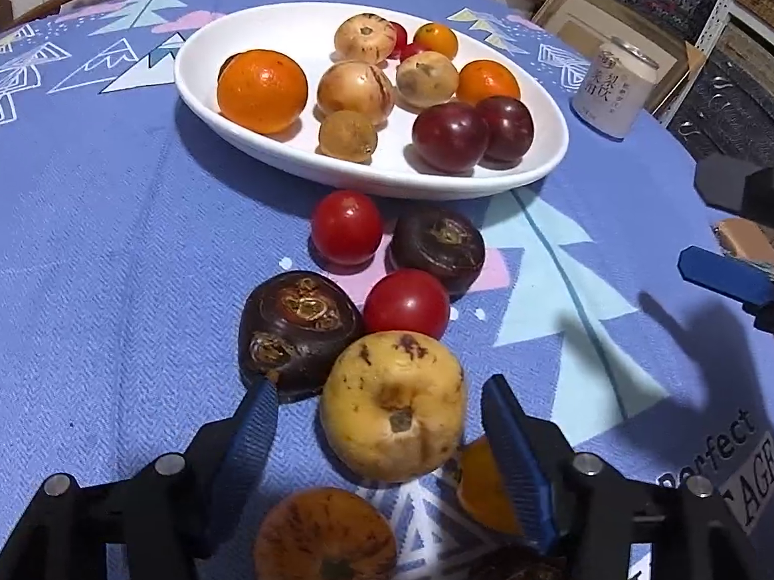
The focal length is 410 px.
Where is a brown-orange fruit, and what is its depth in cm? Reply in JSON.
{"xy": [324, 554], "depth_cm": 8.4}
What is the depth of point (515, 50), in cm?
41.7
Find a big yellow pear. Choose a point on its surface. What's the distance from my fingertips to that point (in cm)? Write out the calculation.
Where the fingertips would meet: pixel (378, 390), depth: about 13.1 cm
Big yellow pear: pixel (390, 406), depth: about 10.5 cm
Ahead = object depth - fingertip depth = 10.5 - 13.1 = -2.6 cm
Right of the fingertips: about 0.3 cm
Down from the fingertips: about -0.2 cm
Distance = sqrt(ahead^2 + right^2 + down^2) = sqrt((-2.6)^2 + 0.3^2 + (-0.2)^2) = 2.6 cm
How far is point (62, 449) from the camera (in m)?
0.102
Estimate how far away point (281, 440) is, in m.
0.127
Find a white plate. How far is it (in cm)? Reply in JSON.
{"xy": [545, 157], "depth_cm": 21.4}
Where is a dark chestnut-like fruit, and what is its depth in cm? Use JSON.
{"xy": [296, 333], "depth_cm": 12.7}
